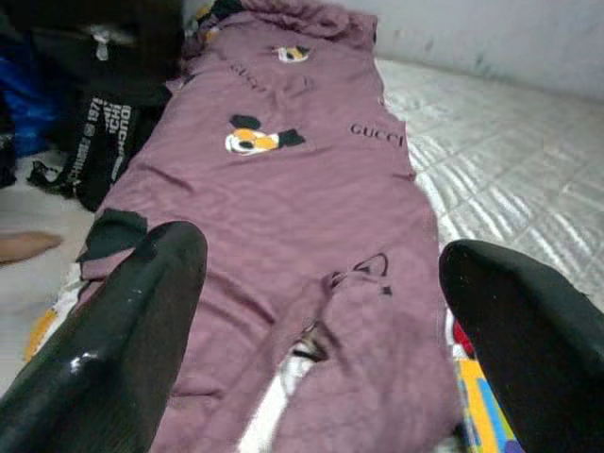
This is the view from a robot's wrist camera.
In this picture, how far from the camera is the black bag at (113, 133)?
92.4 centimeters.
Which sits closer to the camera, the surface at (406, 253) or the surface at (369, 60), in this frame?
The surface at (406, 253).
If you measured from the camera, how much farther would the surface at (231, 24) be than the surface at (270, 399)?
85.8 centimeters.
What's the range from the camera to the surface at (546, 360)?
6.3 centimeters.
Estimate how far from the lens the surface at (458, 285) is.
9.4 centimeters.
If I'm looking through this camera, how far away is the surface at (251, 379)?
26.0 centimeters.
